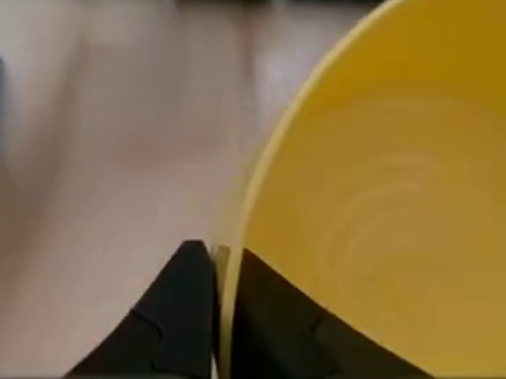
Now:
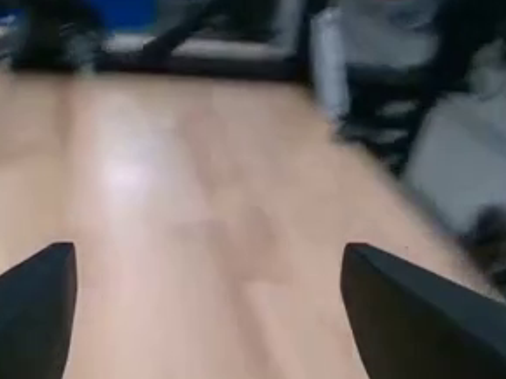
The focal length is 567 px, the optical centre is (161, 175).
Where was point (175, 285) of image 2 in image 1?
out of view
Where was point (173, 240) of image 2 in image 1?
hidden
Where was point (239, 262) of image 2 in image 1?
out of view
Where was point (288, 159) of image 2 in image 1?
out of view
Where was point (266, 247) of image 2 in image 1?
out of view
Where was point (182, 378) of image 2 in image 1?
out of view
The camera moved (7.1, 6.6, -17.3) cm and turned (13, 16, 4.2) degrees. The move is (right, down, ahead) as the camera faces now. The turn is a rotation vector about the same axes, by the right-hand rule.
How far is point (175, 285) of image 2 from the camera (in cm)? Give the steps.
Same point in image 1: out of view, so can't triangulate
Depth ≈ 43.3 cm
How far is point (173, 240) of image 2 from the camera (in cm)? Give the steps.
Same point in image 1: hidden, so can't triangulate
Depth ≈ 49.1 cm
